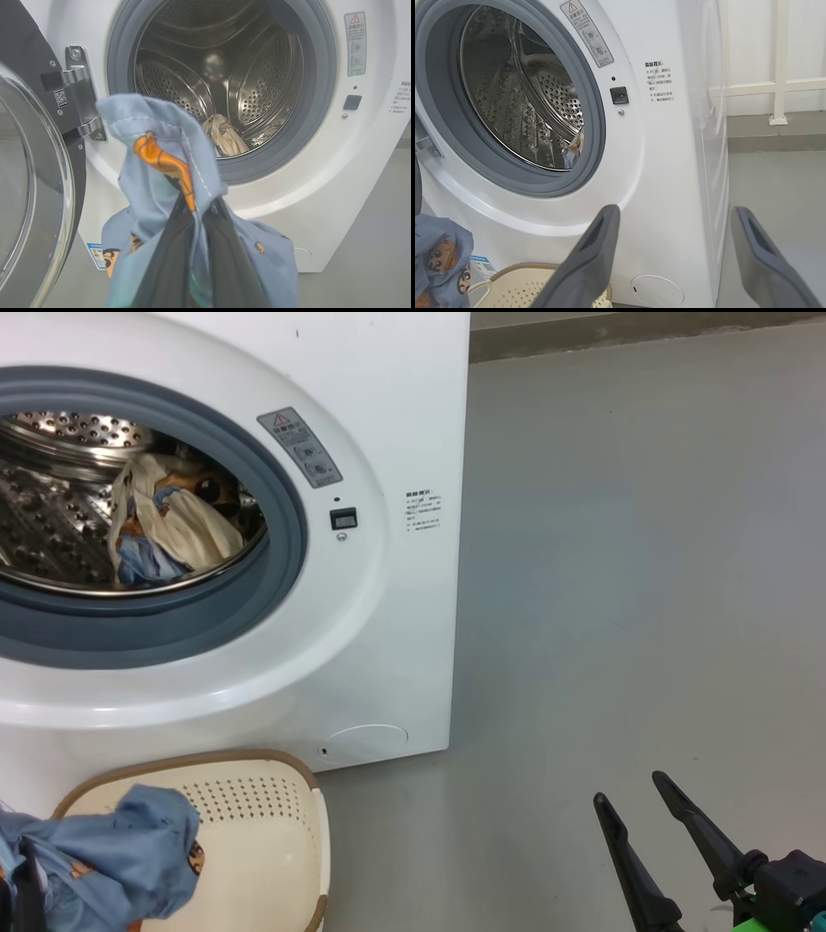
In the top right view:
Which has the lower depth value, point (797, 60) or point (423, 176)?
(A) point (423, 176)
(B) point (797, 60)
A
Report the depth value at point (805, 96).
(A) 4223 millimeters
(B) 1023 millimeters
(C) 2079 millimeters
(D) 504 millimeters
B
point (784, 238) or point (813, 124) nearer to camera
(A) point (784, 238)
(B) point (813, 124)
A
